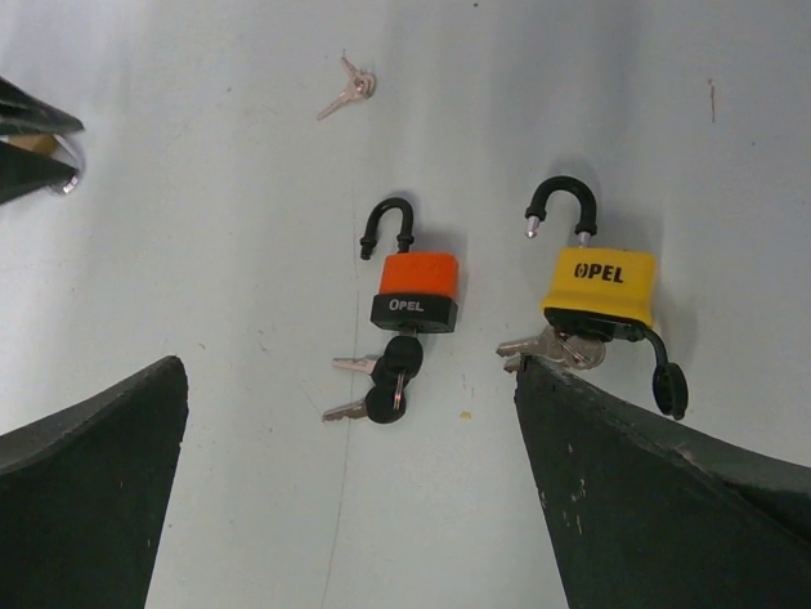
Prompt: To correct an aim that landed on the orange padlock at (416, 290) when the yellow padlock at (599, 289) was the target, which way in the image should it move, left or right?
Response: right

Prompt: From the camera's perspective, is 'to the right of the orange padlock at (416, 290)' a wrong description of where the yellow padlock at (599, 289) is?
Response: no

